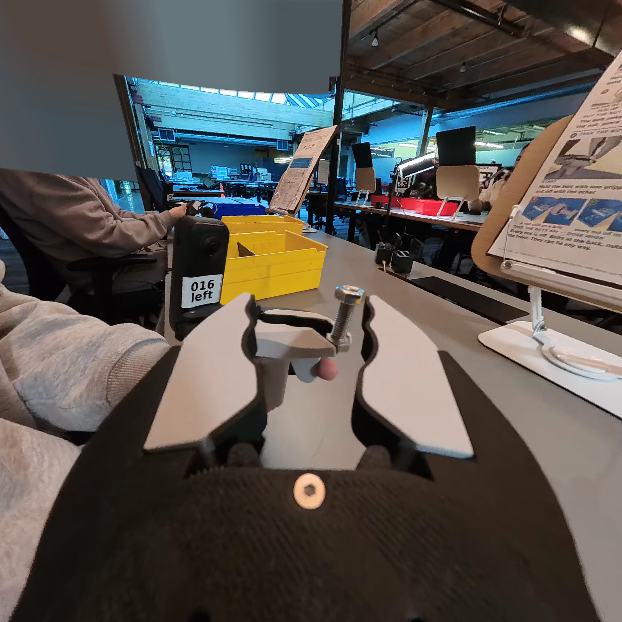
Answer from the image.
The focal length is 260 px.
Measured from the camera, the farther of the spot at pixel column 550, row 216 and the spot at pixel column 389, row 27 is the spot at pixel column 389, row 27.
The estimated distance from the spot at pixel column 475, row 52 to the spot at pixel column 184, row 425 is two hundred ninety-three inches.
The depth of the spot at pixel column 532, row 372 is fifteen inches.
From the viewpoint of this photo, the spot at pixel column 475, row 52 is one hundred ninety inches away.
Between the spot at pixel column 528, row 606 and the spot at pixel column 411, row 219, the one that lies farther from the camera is the spot at pixel column 411, row 219.
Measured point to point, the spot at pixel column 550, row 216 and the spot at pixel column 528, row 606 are eighteen inches apart.
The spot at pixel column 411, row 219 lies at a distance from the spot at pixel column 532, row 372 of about seventy-six inches.
